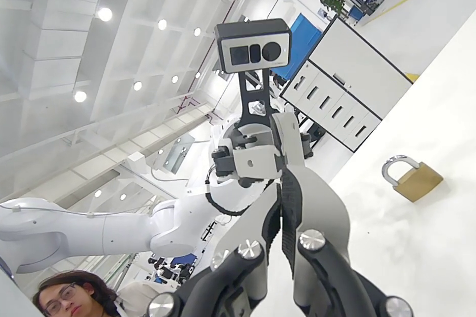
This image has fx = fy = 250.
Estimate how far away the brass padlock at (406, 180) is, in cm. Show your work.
True span ≈ 4.2 cm
Edges: (398, 192), (420, 162)
Span in the image = √((420 − 398)² + (192 − 162)²) = 37 px
Depth = focal length × true span / span in the image = 250 × 4.2 / 37 = 28.4 cm
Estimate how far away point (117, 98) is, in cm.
429.9
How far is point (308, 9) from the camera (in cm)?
544.3
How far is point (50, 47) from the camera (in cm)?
273.1
